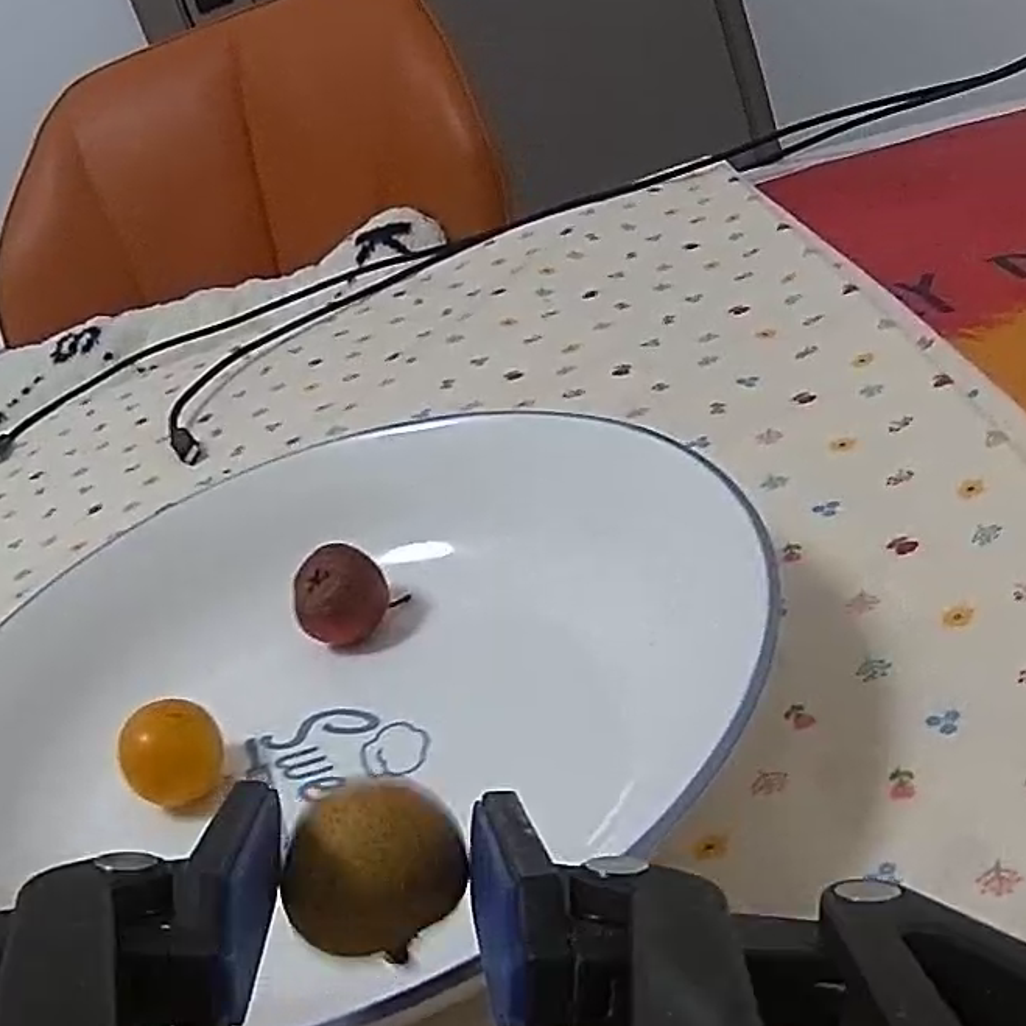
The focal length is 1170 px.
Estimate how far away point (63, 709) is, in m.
0.296
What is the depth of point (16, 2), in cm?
157.3
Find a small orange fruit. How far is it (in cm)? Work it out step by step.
Position in the image: (172, 752)
Opposite edges: (170, 699), (170, 808)
Apparent size = 808 − 699 = 109 px
True size ≈ 2.5 cm
Distance = focal length × true size ÷ apparent size = 1170 × 2.5 ÷ 109 = 26.8 cm
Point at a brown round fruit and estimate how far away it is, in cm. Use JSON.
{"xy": [372, 871], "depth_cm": 12.4}
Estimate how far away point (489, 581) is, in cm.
29.1
